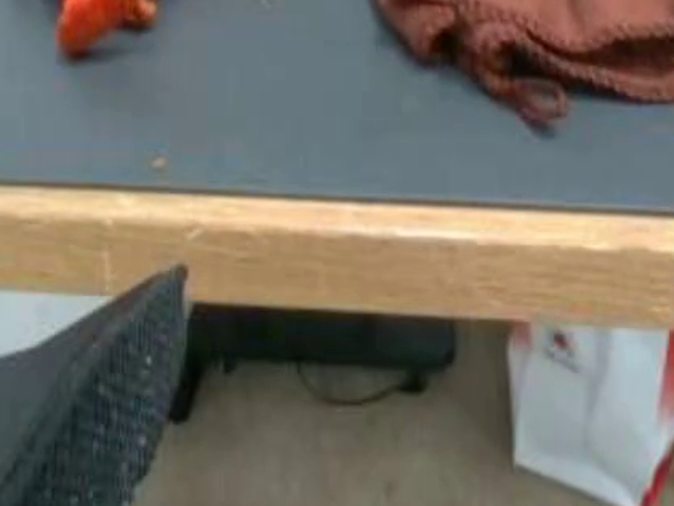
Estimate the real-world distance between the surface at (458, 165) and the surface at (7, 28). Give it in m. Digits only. 0.19
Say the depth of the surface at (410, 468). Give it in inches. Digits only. 46
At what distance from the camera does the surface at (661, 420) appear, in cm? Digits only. 100
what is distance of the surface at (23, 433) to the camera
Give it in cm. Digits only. 9
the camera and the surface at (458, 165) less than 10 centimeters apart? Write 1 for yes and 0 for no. 0
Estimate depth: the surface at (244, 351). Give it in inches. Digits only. 52
